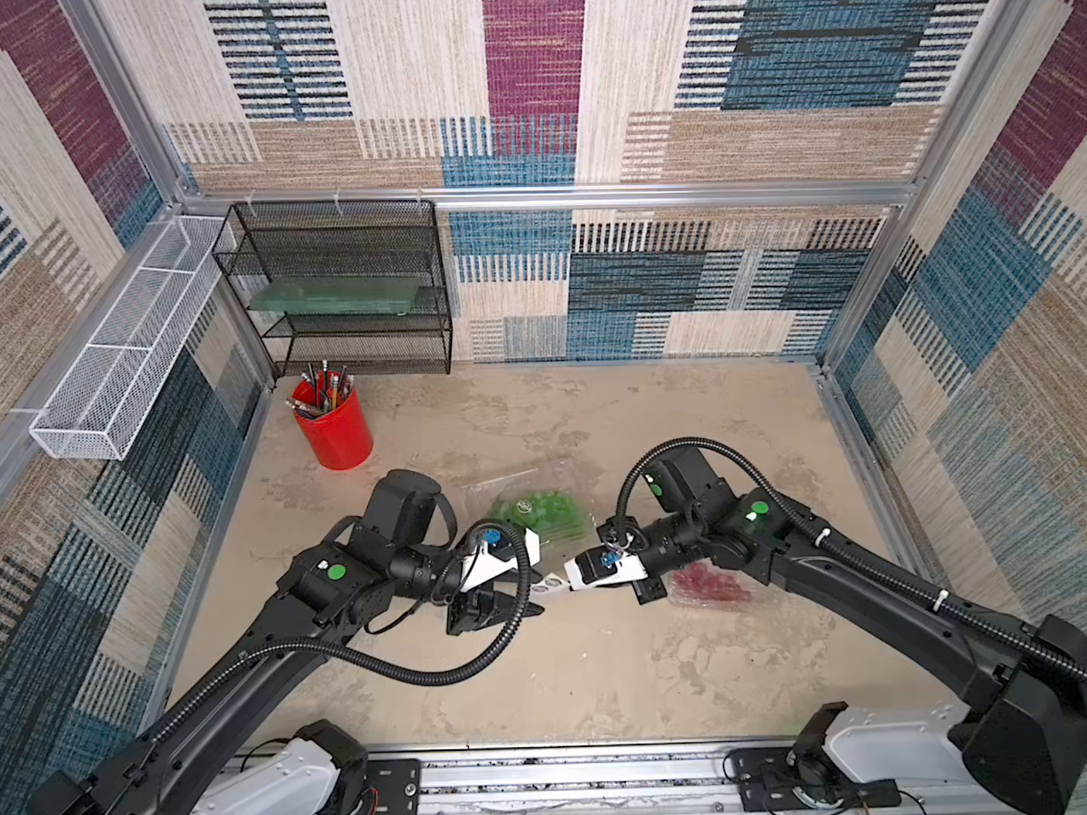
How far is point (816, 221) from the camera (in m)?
1.03
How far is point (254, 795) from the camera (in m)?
0.54
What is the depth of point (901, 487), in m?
1.05
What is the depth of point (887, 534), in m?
1.00
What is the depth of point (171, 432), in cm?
93.7
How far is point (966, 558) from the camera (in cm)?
90.4
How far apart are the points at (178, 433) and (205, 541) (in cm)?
20.5
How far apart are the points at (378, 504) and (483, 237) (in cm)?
63.6
